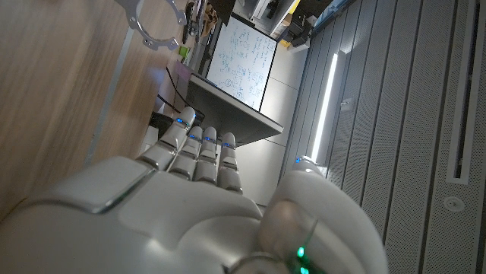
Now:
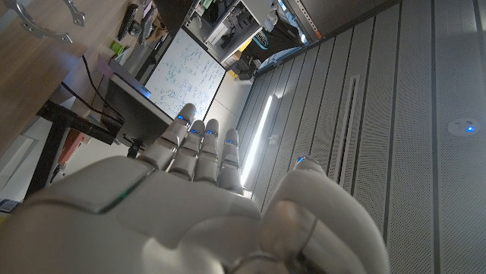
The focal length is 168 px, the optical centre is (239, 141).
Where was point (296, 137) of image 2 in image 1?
[380, 95]
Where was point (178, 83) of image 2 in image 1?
[233, 70]
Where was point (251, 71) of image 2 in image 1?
[306, 32]
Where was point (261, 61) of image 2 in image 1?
[317, 16]
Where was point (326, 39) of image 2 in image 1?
out of view
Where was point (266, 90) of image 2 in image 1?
[327, 49]
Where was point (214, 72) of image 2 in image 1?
[265, 48]
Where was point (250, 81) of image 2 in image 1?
[307, 45]
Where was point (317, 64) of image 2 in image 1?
out of view
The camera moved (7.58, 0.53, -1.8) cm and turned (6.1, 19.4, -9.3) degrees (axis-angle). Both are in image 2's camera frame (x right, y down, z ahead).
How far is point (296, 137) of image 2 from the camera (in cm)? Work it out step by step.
Same point in image 1: (380, 95)
Lens distortion: small
Corrected for the turn = (380, 95) rotated by (-6.1, -19.4, 9.3) degrees = (304, 135)
Disparity in x = 304 - 296 = 8 px, too small to triangulate
Depth by eye: about 185.8 cm
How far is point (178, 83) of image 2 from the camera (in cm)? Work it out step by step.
Same point in image 1: (233, 70)
Lens distortion: small, but non-square pixels can throw off triangulation
Depth by eye: about 206.8 cm
